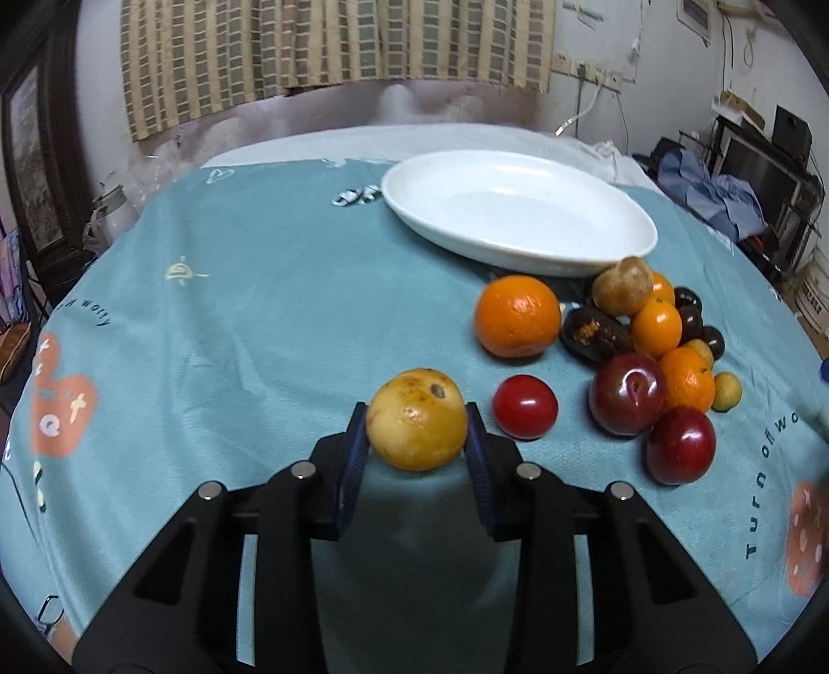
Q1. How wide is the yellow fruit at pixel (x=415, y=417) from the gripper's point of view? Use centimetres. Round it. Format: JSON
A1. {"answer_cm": 3}

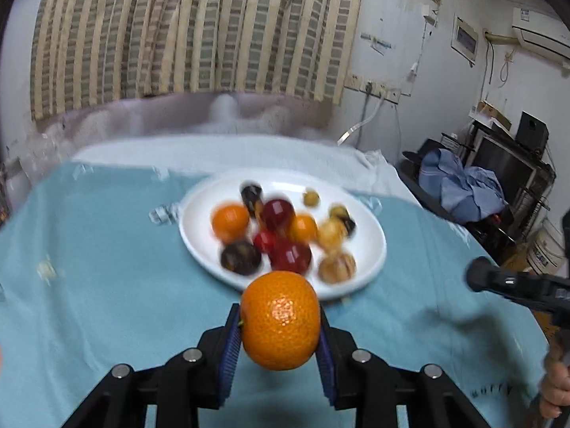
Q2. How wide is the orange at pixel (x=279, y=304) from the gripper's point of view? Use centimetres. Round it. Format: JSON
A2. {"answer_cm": 3}

